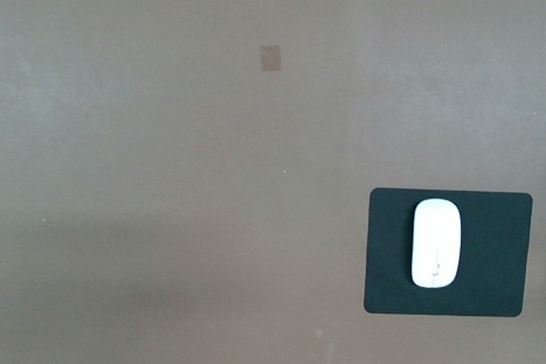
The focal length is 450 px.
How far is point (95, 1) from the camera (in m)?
0.534
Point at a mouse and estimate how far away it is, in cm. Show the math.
Position in the image: (436, 235)
Edge pixels: (434, 287), (438, 197)
Size in pixels = sqrt((438 - 434)^2 + (287 - 197)^2) = 90 px
Physical size ≈ 11.3 cm
Depth = focal length * physical size / size in pixels = 450 * 11.3 / 90 = 56.5 cm
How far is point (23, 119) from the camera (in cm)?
55.1
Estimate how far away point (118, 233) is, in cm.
56.9
